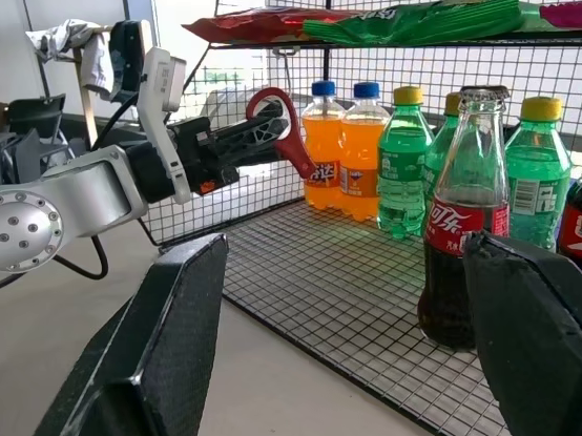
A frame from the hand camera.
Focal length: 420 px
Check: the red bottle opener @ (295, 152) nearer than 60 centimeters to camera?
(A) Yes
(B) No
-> A
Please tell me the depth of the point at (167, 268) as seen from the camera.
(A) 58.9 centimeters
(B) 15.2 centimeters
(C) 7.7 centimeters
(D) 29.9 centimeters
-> C
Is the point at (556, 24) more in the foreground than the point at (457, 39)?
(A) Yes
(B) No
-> A
